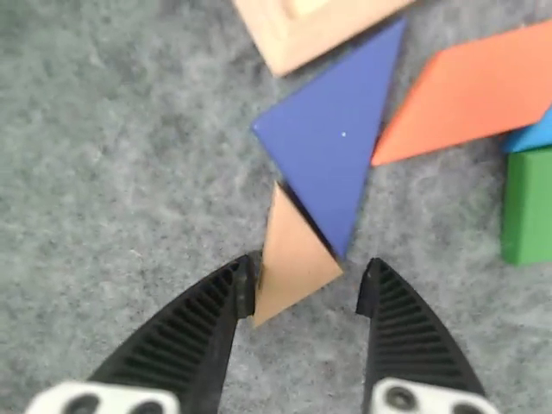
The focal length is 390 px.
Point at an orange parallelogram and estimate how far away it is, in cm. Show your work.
Position in the image: (470, 90)
Edge pixels: (450, 48), (474, 139)
Apparent size = √((474 − 450)² + (139 − 48)²) = 94 px
Physical size ≈ 2.5 cm
Distance = focal length × physical size ÷ apparent size = 390 × 2.5 ÷ 94 = 10.4 cm
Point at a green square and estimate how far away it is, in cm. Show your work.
Position in the image: (527, 207)
Edge pixels: (526, 152), (526, 263)
Apparent size = 263 − 152 = 111 px
Physical size ≈ 3.5 cm
Distance = focal length × physical size ÷ apparent size = 390 × 3.5 ÷ 111 = 12.3 cm
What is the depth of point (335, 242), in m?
0.116
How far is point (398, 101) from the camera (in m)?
0.113
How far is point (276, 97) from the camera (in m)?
0.109
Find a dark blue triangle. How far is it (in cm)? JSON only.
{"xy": [341, 154], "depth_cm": 10.7}
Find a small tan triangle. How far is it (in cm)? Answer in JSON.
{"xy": [289, 264], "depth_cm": 11.5}
